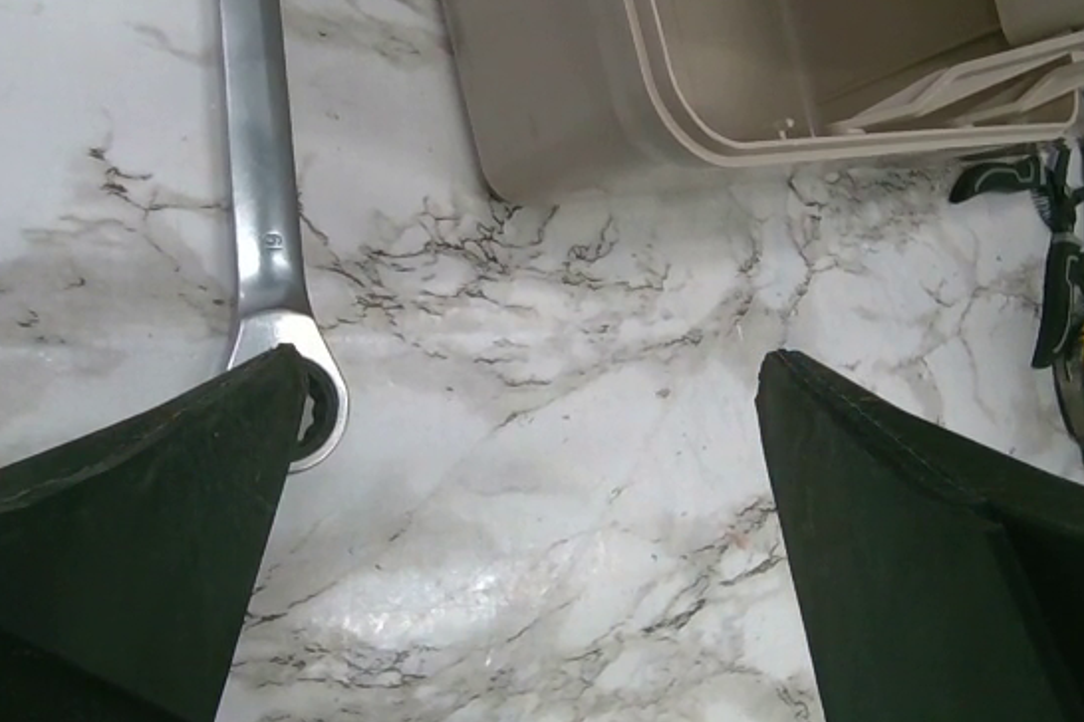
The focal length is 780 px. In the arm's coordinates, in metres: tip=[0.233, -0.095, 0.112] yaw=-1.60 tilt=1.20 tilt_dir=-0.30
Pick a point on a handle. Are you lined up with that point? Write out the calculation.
Handle: at (259, 125)
Where the gripper would land if lowered vertically: (357, 405)
Error right in the image: about -0.036 m
Error up in the image: about 0.079 m
Image right, in the arm's axes = (cos(yaw), sin(yaw)) = (cos(-1.60), sin(-1.60)) = (-0.029, -1.000)
Image up, in the arm's axes = (-sin(yaw), cos(yaw)) = (1.000, -0.029)
Move = error right * image right + error up * image up = -0.036 * (-0.029, -1.000) + 0.079 * (1.000, -0.029) = (0.080, 0.034) m
New position = tip + move = (0.233, -0.095) + (0.080, 0.034) = (0.313, -0.061) m
Length of the move = sqrt(0.080^2 + 0.034^2) = 0.087 m
Lined up (within 0.02 m)? 0.087 >= 0.02, so no
